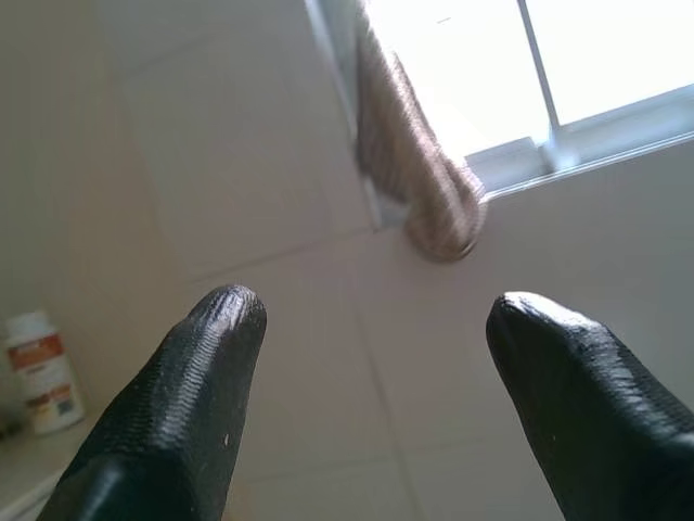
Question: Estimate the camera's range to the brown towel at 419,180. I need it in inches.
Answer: 16.7 inches.

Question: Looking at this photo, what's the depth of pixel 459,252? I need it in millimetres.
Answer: 444 millimetres.

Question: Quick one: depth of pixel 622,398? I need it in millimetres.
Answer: 61 millimetres.

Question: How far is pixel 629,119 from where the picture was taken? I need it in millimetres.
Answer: 496 millimetres.

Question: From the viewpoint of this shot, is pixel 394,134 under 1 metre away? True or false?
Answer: True.

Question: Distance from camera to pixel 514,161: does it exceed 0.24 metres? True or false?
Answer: True.

